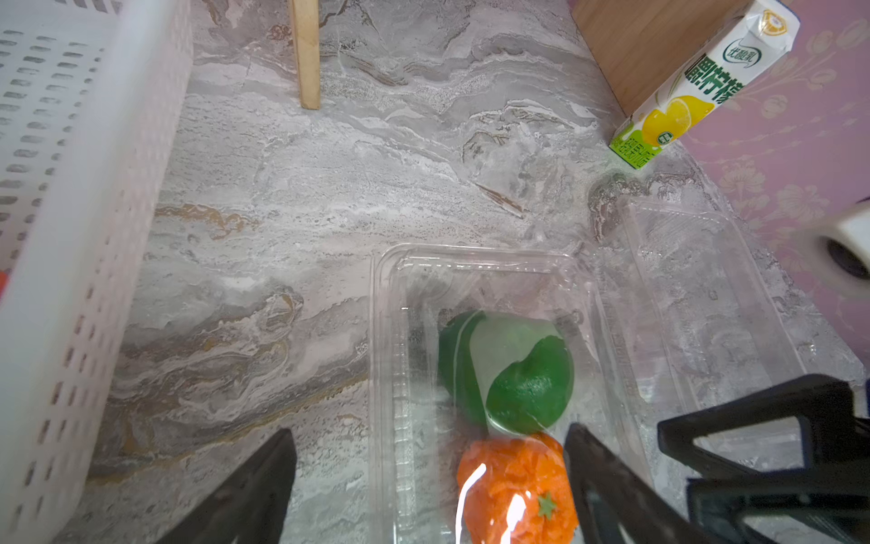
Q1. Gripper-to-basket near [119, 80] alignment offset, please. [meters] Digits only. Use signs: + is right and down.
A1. -0.101, -0.094

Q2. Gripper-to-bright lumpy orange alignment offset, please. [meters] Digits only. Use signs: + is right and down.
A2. 0.044, 0.056

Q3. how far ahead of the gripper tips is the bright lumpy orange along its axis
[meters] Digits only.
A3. 0.028

